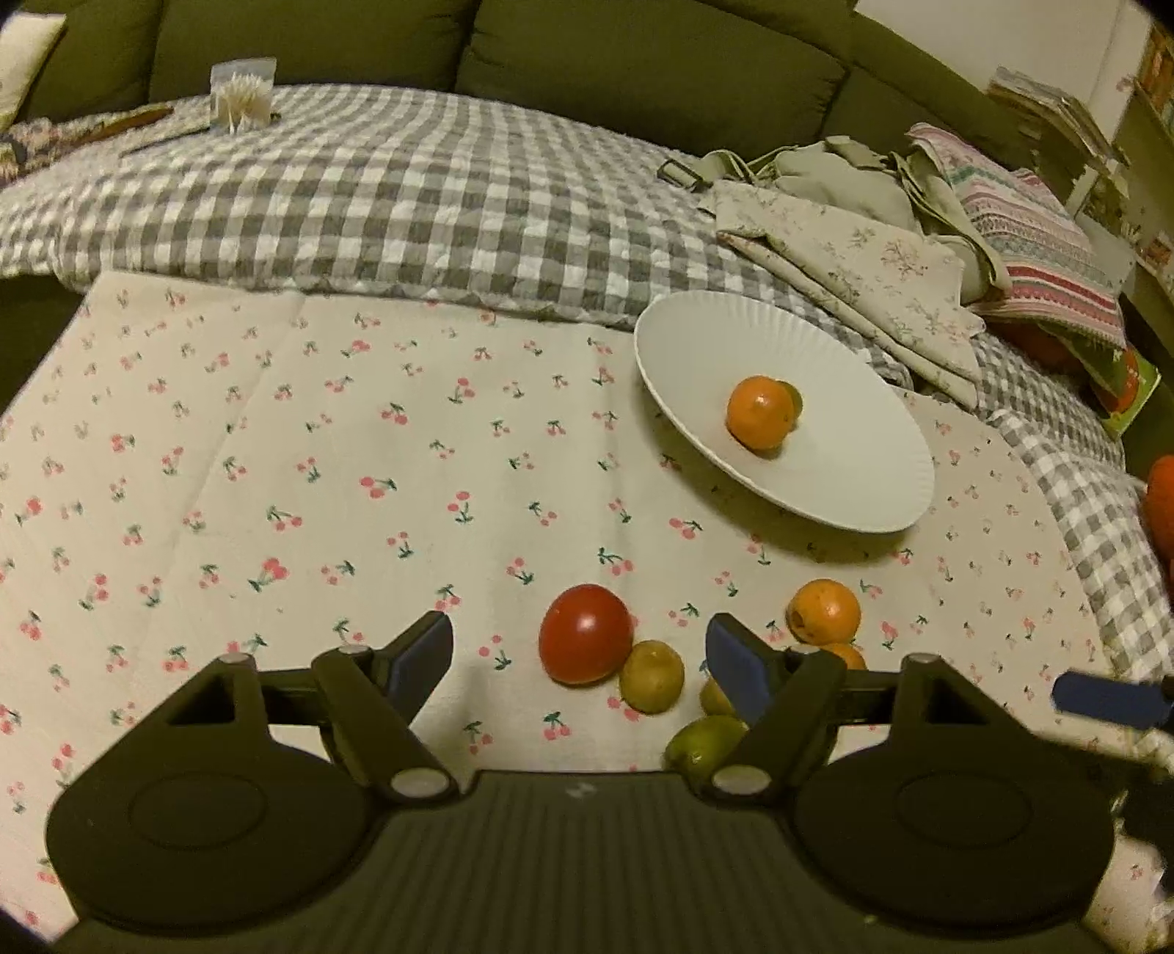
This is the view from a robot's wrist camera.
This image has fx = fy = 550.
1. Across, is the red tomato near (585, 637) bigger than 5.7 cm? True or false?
False.
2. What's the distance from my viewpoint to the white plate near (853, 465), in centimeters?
32.5
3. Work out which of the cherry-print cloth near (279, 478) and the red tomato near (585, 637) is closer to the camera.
red tomato
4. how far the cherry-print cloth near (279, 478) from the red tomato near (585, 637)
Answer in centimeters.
15.9
